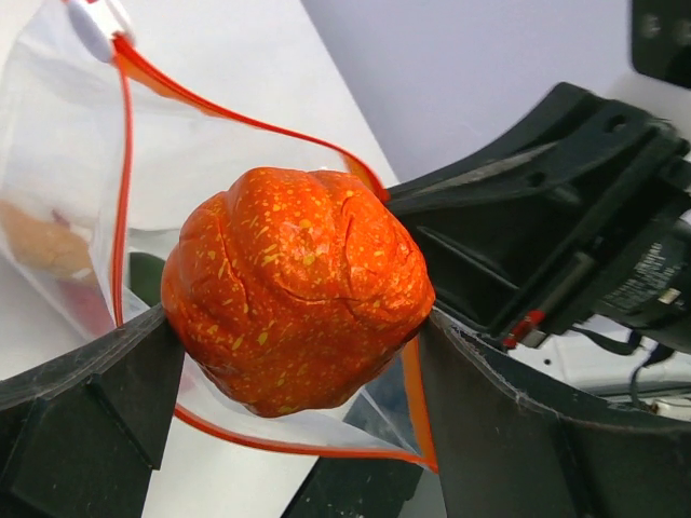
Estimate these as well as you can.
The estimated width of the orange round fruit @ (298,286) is 6.5 cm.
